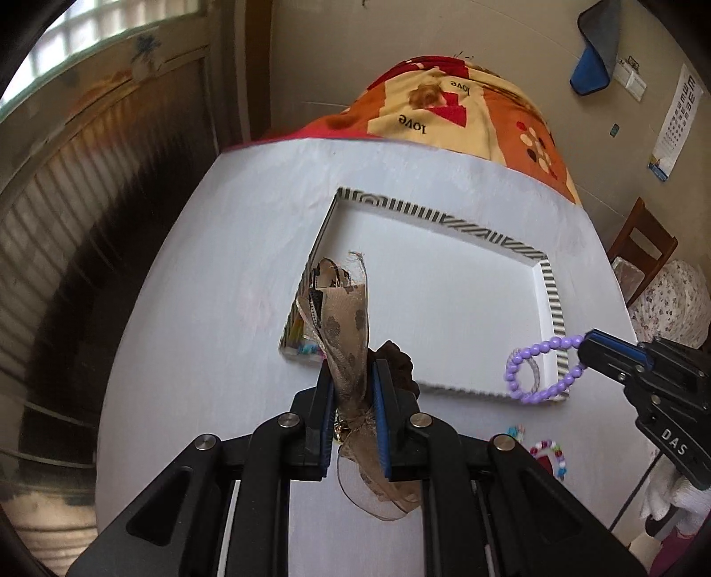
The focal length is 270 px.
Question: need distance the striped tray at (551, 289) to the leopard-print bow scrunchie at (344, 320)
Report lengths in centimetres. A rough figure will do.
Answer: That's roughly 36 centimetres.

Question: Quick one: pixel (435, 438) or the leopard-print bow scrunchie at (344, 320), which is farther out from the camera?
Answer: That would be the leopard-print bow scrunchie at (344, 320).

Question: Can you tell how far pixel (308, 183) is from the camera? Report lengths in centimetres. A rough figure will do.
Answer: 37 centimetres or so.

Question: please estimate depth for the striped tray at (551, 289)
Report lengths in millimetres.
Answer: That's 318 millimetres.

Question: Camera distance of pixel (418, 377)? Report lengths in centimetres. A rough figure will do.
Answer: Looks like 27 centimetres.

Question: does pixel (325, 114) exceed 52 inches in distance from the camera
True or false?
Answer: False.

